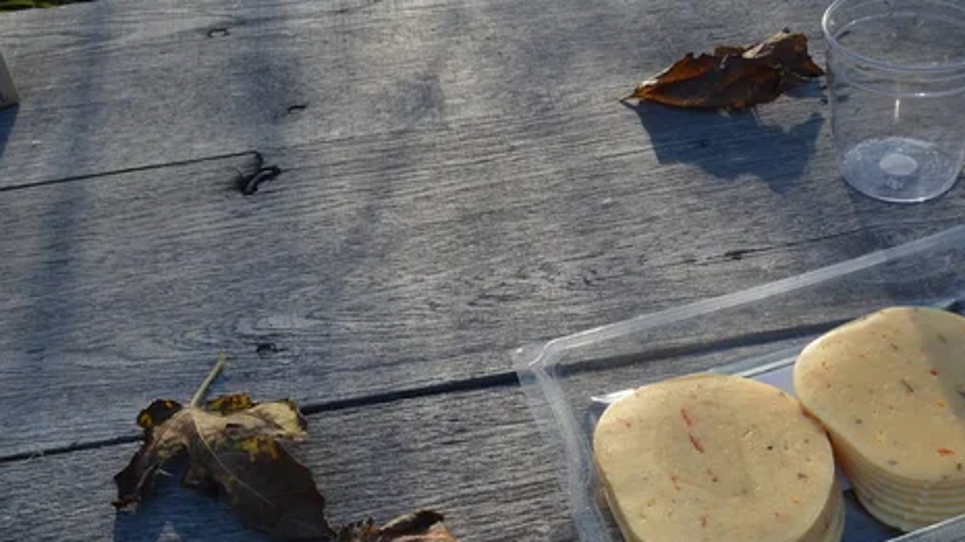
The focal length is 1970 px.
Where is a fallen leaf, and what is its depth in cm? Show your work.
Position in the image: (231, 459)
Opposite edges: (138, 422), (322, 497)
Size in the image = sqrt((322 - 138)**2 + (497 - 422)**2) = 199 px
True size ~ 6.6 cm
Distance from the camera = focal length * true size / size in the image = 1970 * 6.6 / 199 = 65.3 cm
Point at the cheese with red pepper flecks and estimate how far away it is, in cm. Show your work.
Position in the image: (717, 484)
Opposite edges: (594, 435), (841, 532)
Size in the image = sqrt((841 - 594)**2 + (532 - 435)**2) = 265 px
True size ~ 8.4 cm
Distance from the camera = focal length * true size / size in the image = 1970 * 8.4 / 265 = 62.4 cm
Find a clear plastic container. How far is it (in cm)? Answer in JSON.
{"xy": [770, 351], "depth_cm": 70.1}
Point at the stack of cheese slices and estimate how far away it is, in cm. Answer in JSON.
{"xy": [926, 414], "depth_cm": 63.7}
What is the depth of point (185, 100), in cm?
83.7
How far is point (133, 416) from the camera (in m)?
0.682
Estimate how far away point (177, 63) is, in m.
0.862
